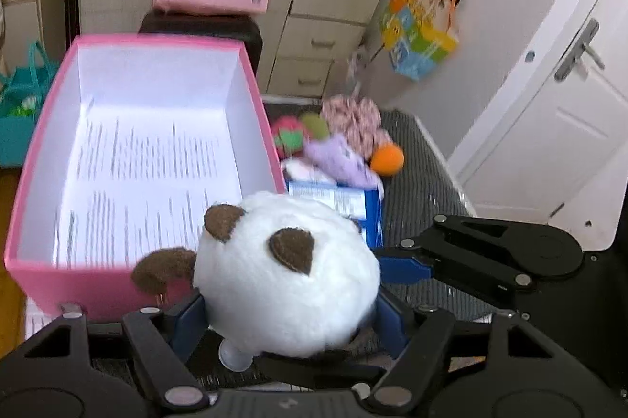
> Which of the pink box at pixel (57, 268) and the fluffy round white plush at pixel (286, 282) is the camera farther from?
the pink box
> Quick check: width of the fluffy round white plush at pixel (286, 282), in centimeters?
6.5 cm
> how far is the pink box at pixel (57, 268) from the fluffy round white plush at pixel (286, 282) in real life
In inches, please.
6.1 in
